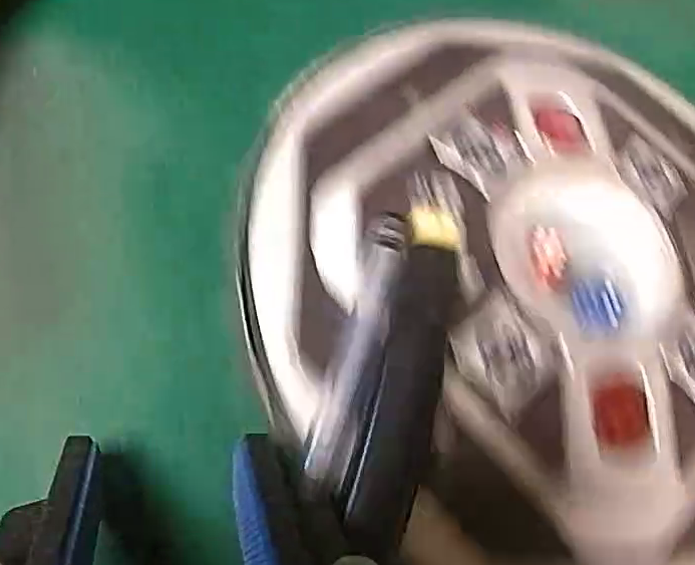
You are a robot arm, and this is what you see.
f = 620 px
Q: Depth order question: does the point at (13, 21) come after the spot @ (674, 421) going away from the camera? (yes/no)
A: Yes.
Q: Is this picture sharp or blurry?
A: It is quite blurry, with motion blur most obvious on the round object.
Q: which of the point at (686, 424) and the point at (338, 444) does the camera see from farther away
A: The point at (686, 424).
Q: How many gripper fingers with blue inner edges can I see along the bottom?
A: Two
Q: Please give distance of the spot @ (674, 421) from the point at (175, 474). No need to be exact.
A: Roughly 128 millimeters.
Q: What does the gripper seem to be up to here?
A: Possibly handling pen-like objects
